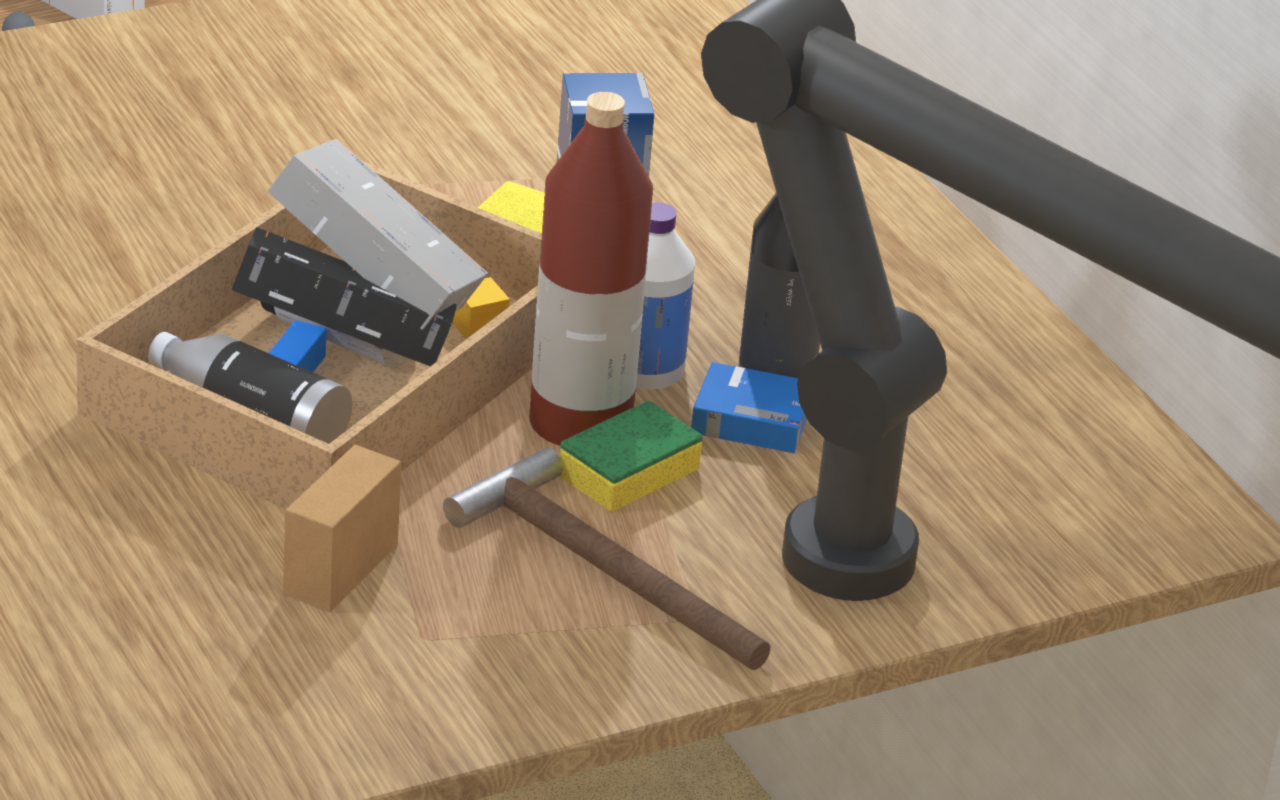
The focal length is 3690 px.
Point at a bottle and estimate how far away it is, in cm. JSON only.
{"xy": [257, 382], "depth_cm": 302.8}
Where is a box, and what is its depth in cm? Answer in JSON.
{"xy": [749, 408], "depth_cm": 311.3}
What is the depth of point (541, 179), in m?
3.448
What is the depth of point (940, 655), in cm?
290.8
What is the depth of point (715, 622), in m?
2.873
